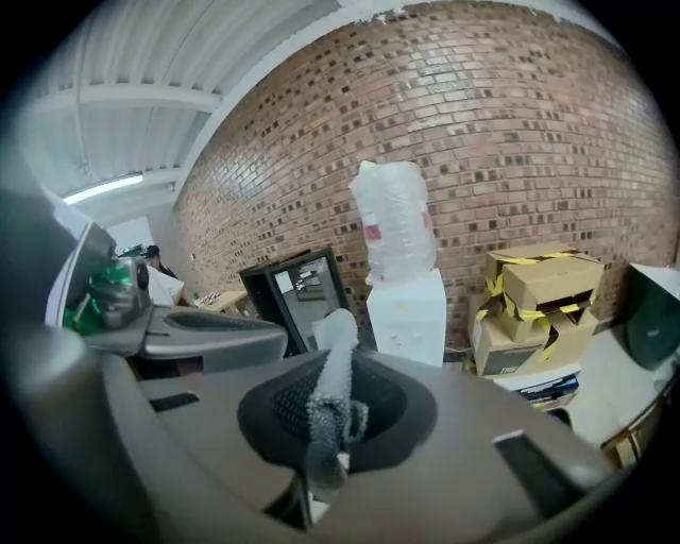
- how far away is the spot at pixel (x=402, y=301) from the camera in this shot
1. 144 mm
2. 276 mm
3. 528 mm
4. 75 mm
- 3
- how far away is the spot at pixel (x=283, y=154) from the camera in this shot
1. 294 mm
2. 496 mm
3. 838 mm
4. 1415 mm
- 3
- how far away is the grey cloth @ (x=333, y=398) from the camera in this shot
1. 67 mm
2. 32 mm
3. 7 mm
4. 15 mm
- 1
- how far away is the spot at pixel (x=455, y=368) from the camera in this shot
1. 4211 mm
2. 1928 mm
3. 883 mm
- 3
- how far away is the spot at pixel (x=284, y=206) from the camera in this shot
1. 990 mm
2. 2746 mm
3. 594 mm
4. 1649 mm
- 1
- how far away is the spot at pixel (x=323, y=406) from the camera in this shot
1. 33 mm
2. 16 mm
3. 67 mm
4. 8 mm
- 3
